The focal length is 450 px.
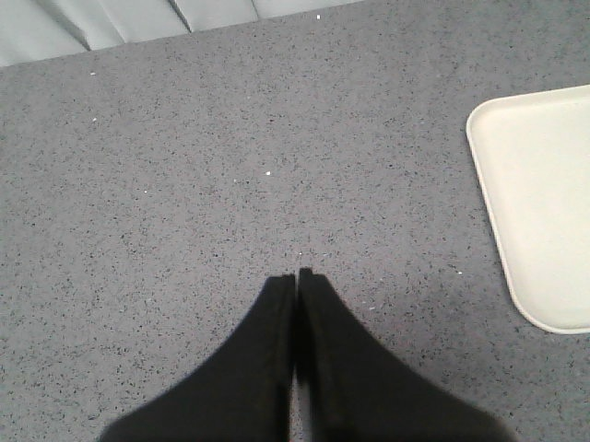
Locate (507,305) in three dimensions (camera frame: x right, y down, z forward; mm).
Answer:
(167, 83, 360)

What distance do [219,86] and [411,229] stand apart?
281 mm

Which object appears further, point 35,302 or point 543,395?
point 35,302

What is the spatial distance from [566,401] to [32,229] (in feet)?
1.680

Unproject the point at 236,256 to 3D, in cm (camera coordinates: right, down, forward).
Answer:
(-5.6, 5.3, 42.5)

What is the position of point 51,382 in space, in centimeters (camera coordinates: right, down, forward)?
(-21.6, 16.1, 40.3)

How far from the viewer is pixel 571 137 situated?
0.415m

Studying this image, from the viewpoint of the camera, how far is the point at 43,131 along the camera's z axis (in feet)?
1.805

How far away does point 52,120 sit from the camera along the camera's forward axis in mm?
556

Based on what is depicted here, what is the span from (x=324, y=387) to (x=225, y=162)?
42.1 centimetres

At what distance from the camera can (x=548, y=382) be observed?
331 mm

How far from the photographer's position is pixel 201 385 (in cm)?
7.0

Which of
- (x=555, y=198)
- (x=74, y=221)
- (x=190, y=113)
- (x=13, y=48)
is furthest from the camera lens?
(x=13, y=48)

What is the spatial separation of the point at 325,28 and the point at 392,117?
0.158m

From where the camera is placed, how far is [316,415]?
74 mm

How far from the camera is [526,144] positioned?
420 millimetres

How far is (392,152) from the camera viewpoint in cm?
44.7

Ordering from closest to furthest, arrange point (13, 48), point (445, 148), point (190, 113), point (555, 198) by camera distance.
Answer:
point (555, 198)
point (445, 148)
point (190, 113)
point (13, 48)

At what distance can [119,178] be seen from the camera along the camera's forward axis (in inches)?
19.50

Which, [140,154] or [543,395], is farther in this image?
[140,154]

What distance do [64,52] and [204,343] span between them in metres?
0.448

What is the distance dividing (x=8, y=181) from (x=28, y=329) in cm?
18.7

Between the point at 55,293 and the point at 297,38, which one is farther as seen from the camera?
the point at 297,38
